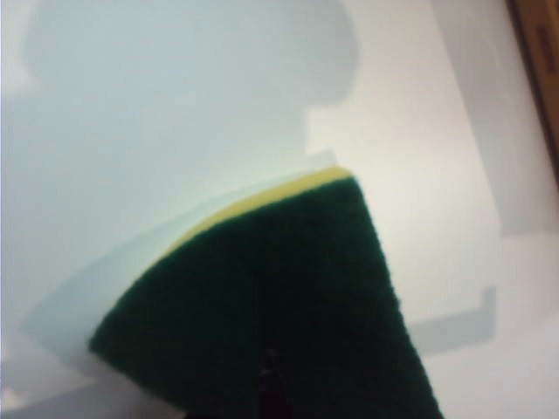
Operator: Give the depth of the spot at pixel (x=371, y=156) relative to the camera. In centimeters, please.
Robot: 12.1 cm
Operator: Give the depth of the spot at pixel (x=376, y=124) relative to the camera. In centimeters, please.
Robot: 12.1 cm
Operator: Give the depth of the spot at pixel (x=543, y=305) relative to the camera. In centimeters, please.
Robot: 14.8 cm
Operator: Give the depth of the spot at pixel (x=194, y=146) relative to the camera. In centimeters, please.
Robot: 10.4 cm
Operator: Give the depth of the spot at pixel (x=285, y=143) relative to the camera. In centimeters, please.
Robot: 11.2 cm
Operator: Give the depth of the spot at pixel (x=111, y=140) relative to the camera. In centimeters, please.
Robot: 9.8 cm
